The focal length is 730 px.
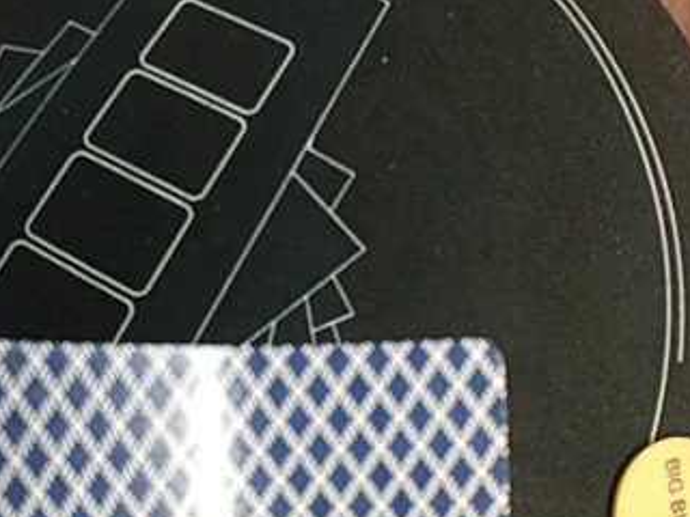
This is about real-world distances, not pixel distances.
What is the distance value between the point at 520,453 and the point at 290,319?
0.08 m

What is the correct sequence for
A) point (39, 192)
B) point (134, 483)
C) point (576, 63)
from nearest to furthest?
point (134, 483), point (39, 192), point (576, 63)

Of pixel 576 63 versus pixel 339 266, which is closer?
pixel 339 266

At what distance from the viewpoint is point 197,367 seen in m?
0.07

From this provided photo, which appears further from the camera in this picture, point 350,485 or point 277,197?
point 277,197

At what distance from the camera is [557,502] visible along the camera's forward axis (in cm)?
21.3

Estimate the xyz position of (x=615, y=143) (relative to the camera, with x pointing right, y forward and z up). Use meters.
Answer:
(0.101, 0.256, 0.042)

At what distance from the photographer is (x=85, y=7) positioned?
0.789 feet

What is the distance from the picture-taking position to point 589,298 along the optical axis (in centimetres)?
23.5

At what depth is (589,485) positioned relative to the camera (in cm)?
21.6

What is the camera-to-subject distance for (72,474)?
2.39 inches

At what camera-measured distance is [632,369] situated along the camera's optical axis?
230 mm

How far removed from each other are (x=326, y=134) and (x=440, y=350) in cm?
17.1

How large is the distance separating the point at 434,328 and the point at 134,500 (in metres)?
0.17

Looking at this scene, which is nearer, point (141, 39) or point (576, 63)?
point (141, 39)

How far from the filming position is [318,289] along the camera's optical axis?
222 millimetres

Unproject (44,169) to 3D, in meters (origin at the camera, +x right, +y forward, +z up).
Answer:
(-0.097, 0.220, 0.029)

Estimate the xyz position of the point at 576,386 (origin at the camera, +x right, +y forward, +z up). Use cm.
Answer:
(7.5, 22.5, -4.1)

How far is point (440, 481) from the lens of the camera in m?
0.07

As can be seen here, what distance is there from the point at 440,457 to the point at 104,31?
0.22 m

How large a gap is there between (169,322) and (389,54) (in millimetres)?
121

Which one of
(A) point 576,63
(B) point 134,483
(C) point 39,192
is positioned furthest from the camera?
(A) point 576,63

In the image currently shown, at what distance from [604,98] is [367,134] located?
0.316ft
